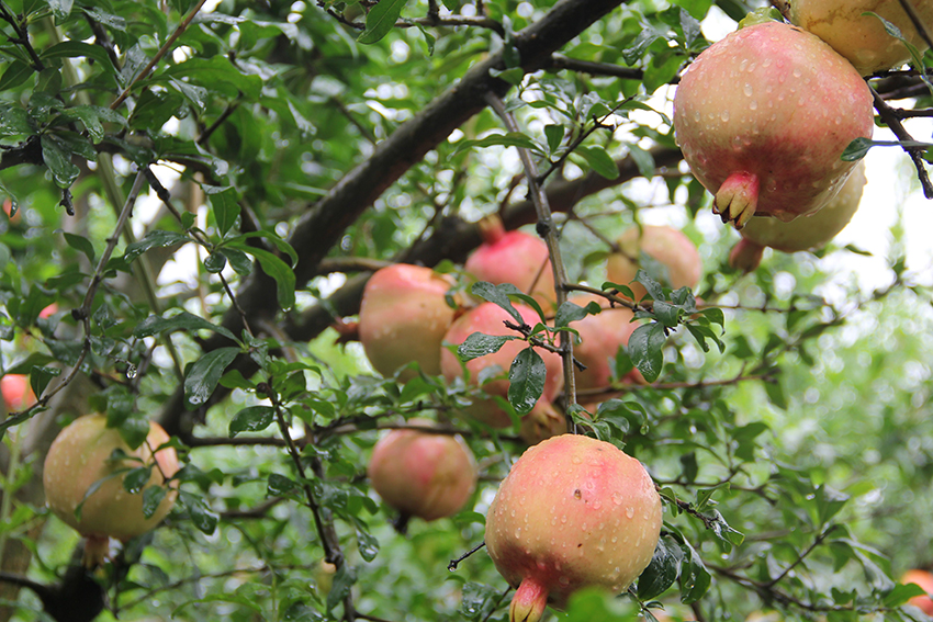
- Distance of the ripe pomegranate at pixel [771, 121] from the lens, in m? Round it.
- 0.44 m
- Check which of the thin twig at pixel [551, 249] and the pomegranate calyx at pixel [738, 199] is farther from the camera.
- The thin twig
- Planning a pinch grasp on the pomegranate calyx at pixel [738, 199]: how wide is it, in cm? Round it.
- 2 cm
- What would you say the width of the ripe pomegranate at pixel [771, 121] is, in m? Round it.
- 0.09 m
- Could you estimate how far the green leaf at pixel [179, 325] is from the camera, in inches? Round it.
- 22 in
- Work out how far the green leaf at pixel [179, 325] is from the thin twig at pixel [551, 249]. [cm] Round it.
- 21 cm
